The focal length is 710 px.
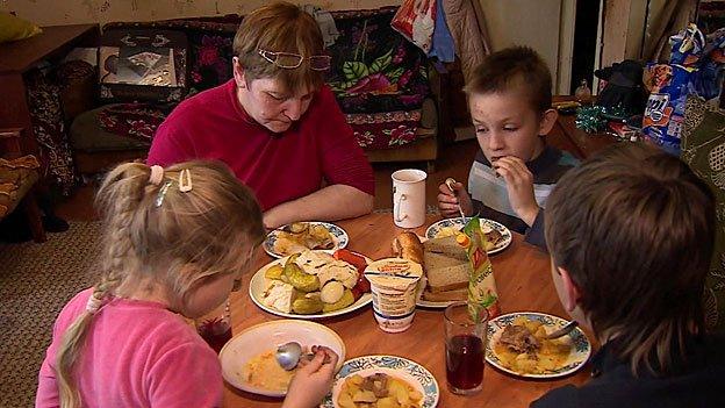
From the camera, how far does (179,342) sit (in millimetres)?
1020

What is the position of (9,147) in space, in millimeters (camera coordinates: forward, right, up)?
(3449, -1708, 276)

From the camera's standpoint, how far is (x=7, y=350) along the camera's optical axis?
8.87 ft

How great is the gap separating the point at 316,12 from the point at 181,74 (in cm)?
95

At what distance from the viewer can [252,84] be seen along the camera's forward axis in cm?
172

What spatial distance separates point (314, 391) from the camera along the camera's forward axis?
1.09m

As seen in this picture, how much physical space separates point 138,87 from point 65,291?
1.63 metres

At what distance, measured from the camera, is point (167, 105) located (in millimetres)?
4273

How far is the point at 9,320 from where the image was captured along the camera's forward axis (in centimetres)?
291

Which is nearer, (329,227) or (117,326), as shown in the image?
(117,326)

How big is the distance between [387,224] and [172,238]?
0.80m

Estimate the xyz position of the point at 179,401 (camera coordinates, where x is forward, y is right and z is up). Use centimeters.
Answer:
(100, -26, -28)

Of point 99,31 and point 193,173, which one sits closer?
point 193,173

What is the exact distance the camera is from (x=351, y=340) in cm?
131

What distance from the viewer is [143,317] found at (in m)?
1.03

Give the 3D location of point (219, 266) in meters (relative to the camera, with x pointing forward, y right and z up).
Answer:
(1.08, -0.22, -0.09)

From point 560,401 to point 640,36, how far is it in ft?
7.72

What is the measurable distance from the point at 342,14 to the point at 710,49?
2795mm

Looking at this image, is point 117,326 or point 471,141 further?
point 471,141

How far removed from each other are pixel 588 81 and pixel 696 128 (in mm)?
3050

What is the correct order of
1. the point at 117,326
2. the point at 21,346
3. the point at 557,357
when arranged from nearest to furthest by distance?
the point at 117,326 → the point at 557,357 → the point at 21,346

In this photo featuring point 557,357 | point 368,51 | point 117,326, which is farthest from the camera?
point 368,51

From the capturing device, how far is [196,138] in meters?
1.84
